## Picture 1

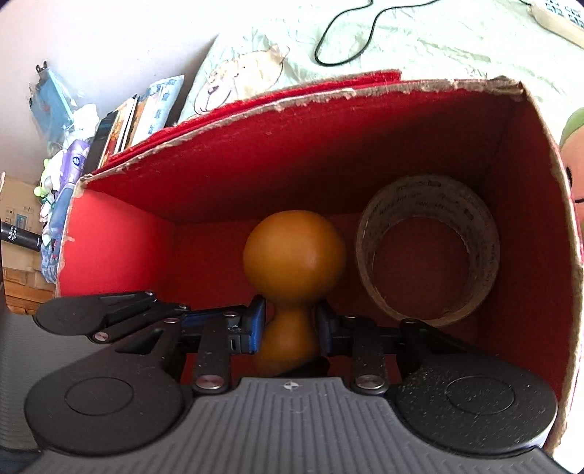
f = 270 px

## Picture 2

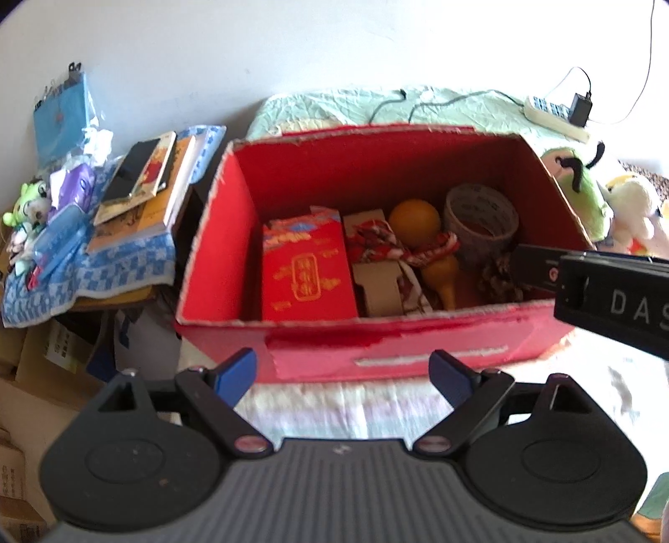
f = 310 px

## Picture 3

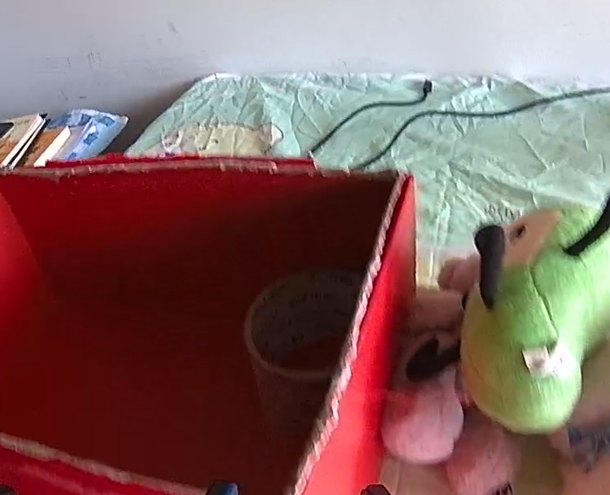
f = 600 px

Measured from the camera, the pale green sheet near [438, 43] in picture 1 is 8.0 in away.
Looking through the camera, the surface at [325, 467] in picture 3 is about 6.3 in away.
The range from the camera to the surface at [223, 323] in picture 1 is 3.3 in.
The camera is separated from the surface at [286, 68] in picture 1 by 11.1 in.
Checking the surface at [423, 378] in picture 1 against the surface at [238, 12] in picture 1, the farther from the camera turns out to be the surface at [238, 12] in picture 1.
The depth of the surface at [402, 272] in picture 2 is 11.6 in.
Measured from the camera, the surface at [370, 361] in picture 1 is 2.5 in away.
